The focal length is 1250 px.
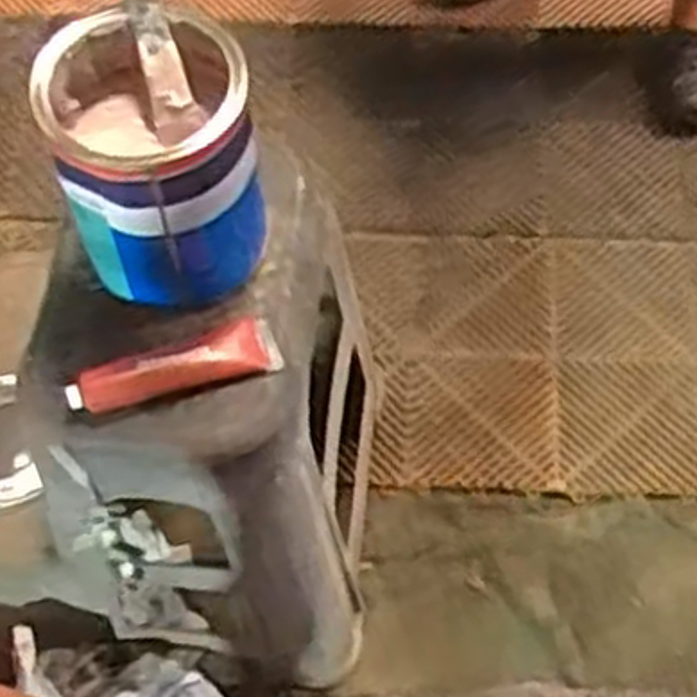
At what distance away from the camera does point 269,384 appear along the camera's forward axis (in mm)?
1043

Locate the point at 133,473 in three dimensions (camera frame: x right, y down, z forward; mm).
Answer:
(-184, 108, 1075)

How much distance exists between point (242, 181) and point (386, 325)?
76.3 centimetres

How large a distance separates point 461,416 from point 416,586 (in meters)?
0.241

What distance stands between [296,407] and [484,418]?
2.195 feet

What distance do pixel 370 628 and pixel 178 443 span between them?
24.63 inches

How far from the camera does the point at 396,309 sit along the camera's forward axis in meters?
1.739

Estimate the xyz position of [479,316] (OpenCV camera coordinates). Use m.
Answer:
(0.182, -0.044, 1.737)

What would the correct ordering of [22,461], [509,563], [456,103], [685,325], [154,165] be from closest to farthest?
[154,165] < [22,461] < [509,563] < [685,325] < [456,103]

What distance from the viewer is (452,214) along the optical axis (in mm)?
1833

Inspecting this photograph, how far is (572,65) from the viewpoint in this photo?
6.467ft

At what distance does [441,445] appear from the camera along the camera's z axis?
1.656 metres

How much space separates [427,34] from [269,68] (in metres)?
0.259

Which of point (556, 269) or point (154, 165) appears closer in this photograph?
point (154, 165)

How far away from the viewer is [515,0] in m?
2.035

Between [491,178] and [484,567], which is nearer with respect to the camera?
[484,567]

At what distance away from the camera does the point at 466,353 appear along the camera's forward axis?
1.714 m

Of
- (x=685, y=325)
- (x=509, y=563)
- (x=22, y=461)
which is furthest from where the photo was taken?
(x=685, y=325)

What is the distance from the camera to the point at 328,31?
6.663ft

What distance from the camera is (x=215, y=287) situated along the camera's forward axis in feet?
3.628

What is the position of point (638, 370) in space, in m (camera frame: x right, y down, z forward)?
(0.398, 0.030, 1.709)

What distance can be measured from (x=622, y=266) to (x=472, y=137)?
315 millimetres
